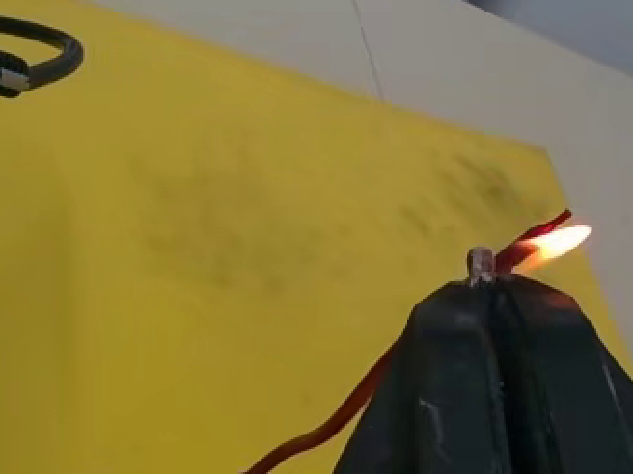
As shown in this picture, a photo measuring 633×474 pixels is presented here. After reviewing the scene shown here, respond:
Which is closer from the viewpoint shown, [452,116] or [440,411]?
[440,411]

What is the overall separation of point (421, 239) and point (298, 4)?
0.716 feet

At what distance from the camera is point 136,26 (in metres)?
0.404

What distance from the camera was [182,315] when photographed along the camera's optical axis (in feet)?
0.988

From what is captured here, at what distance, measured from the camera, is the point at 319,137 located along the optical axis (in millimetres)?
419

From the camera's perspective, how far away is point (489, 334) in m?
0.080

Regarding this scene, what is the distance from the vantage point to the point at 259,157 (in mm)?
383

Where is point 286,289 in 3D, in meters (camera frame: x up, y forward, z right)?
(-0.023, 0.335, -0.012)

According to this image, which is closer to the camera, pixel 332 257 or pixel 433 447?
pixel 433 447

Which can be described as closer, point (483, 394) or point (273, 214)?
point (483, 394)

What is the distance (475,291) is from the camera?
90 mm

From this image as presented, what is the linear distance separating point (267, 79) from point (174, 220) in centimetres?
13.3

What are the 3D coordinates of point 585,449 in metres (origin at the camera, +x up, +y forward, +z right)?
(-0.019, 0.063, 0.024)

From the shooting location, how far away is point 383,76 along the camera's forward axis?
525 millimetres

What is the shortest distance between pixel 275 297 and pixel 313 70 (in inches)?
8.05

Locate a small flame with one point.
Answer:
(554, 241)

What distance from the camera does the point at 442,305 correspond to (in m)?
0.083
